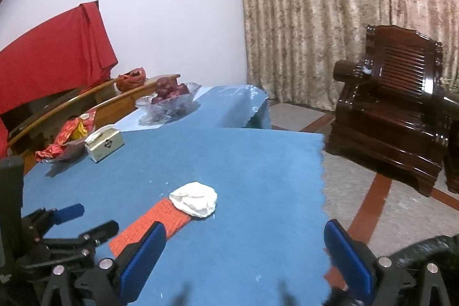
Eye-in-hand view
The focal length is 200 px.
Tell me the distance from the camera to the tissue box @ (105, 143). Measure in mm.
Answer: 476 mm
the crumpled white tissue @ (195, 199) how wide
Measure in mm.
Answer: 66 mm
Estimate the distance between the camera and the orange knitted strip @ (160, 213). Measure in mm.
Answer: 276 mm
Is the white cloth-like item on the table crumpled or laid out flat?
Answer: Crumpled
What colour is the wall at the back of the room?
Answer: The wall is white.
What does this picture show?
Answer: A robot's grippers are at the edge of a covered table holding a few items, in a room with a dark wooden chair and patterned curtains.
